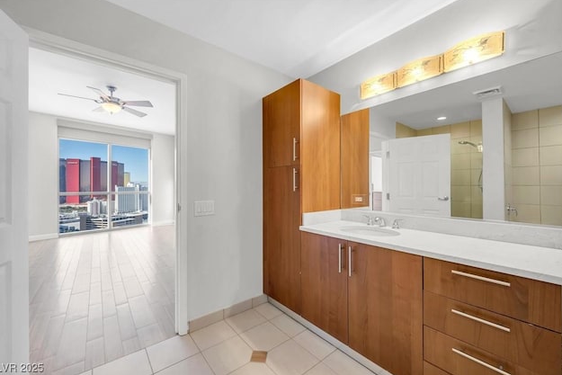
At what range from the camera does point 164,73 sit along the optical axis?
1751mm

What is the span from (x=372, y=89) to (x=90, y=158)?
6600 millimetres

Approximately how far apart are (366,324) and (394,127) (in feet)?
5.10

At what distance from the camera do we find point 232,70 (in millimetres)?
2141

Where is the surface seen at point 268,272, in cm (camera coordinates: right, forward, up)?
(-13, 230, -88)

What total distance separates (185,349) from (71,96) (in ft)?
14.5

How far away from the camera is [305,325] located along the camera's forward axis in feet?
6.31

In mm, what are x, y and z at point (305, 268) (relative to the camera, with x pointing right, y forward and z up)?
(206, 1888, -690)

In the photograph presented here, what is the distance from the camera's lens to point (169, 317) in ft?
6.82

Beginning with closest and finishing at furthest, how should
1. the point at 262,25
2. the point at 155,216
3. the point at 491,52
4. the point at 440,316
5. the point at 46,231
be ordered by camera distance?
1. the point at 440,316
2. the point at 491,52
3. the point at 262,25
4. the point at 46,231
5. the point at 155,216

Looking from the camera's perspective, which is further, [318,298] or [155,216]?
[155,216]

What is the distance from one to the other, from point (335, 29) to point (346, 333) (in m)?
2.39

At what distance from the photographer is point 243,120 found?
2.21 meters

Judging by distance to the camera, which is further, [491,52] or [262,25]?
[262,25]

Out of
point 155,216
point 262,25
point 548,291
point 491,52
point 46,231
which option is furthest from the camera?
point 155,216

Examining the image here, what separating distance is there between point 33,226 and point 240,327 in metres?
5.44

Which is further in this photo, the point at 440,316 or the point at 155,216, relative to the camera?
the point at 155,216

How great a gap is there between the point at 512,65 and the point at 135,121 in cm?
626

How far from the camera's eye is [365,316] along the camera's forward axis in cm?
145

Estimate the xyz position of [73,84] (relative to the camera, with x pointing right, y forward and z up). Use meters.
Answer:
(-3.05, 3.24, 1.52)

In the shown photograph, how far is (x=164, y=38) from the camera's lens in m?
1.77

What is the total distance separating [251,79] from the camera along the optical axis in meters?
2.27

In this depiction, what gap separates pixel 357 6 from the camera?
1.64m
